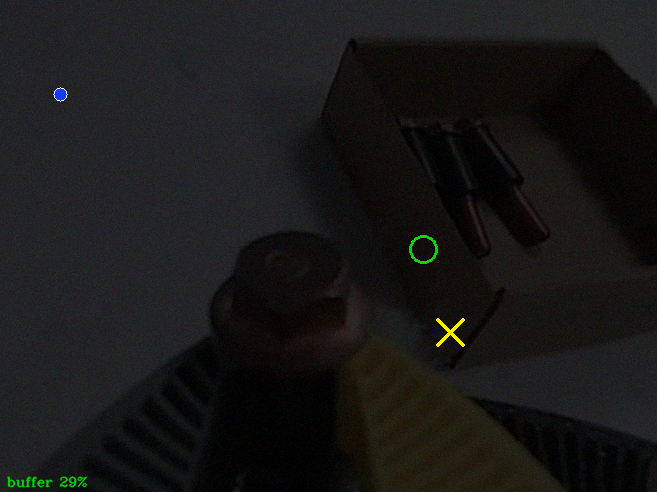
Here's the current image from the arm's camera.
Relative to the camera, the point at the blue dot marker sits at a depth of 375 millimeters.
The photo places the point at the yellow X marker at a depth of 326 millimeters.
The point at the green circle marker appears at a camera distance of 336 millimeters.
